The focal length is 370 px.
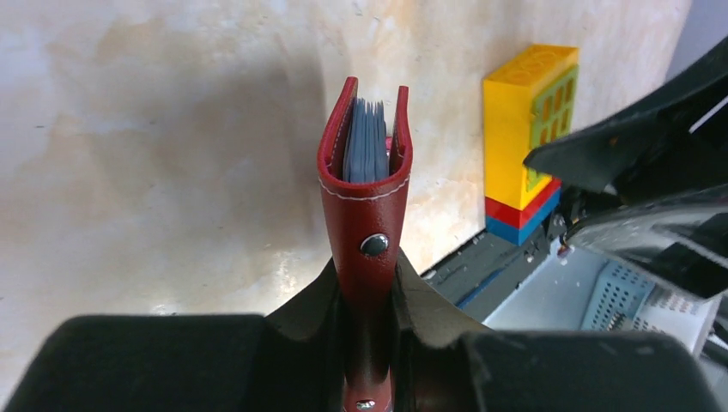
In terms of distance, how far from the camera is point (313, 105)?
0.158 meters

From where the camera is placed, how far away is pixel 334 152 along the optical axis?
0.095 meters

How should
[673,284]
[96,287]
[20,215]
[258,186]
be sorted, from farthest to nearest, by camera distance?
[673,284] > [258,186] > [96,287] > [20,215]

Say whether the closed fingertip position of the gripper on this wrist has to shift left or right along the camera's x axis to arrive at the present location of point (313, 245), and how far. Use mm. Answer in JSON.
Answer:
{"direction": "left", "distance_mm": 29}

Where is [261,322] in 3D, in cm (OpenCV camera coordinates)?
(-1.2, 1.3, 4.2)

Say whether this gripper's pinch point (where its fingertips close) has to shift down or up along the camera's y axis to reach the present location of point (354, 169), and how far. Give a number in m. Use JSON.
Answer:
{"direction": "up", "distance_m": 0.028}

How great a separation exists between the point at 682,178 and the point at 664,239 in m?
0.058

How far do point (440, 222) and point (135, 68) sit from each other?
0.203 m

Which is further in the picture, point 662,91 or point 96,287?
point 662,91

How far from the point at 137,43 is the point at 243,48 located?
0.108ft

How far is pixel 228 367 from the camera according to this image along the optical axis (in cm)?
3.7

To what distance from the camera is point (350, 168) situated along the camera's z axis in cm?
9.4

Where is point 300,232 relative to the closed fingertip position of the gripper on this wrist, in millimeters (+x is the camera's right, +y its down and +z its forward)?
(-34, -7, 31)

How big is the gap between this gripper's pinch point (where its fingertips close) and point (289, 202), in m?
0.046

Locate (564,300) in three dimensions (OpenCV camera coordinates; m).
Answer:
(0.322, 0.157, 0.610)

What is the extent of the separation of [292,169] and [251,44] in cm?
5.3

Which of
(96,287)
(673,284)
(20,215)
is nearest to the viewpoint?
(20,215)

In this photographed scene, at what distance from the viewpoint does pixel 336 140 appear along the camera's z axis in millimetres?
99

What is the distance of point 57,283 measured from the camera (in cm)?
11.8

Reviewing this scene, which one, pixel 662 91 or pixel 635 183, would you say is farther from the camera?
pixel 635 183

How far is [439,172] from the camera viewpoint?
241 mm

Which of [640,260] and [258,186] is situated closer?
[258,186]

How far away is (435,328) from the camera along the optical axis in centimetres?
7.3

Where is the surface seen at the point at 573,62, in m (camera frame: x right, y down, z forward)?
(0.133, -0.094, 0.241)

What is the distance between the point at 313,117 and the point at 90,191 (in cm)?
8.5

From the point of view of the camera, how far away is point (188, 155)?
0.131 metres

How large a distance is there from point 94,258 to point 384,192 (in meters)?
0.107
